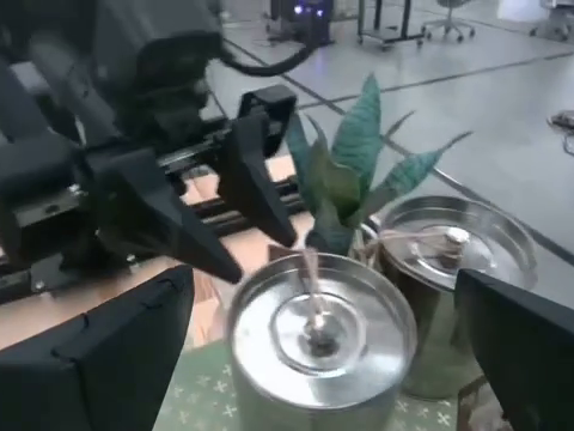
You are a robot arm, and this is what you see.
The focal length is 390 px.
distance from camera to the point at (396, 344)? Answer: I'd say 15.3 centimetres.
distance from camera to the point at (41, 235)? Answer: I'd say 19.5 centimetres.
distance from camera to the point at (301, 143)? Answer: I'd say 40.0 centimetres.
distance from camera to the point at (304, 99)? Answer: I'd say 350.5 centimetres.
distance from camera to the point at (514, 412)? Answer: I'd say 8.3 centimetres.
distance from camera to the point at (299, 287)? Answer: I'd say 17.4 centimetres.
